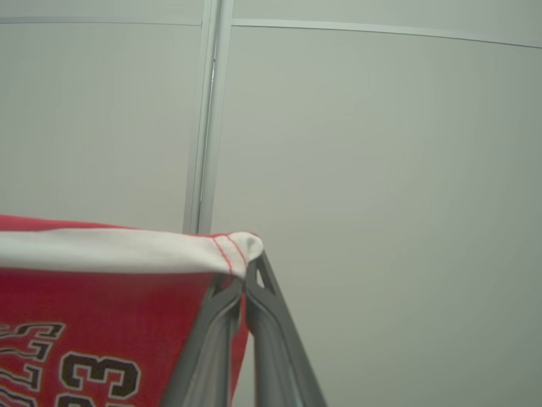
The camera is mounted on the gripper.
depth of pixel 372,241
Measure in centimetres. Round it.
68 centimetres

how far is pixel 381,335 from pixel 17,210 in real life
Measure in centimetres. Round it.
94 centimetres

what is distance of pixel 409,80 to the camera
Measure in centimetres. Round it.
68 centimetres

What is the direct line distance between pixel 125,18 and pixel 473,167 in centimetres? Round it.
90 centimetres

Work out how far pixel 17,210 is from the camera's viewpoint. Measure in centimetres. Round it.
63 centimetres

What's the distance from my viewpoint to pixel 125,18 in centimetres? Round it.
67 centimetres

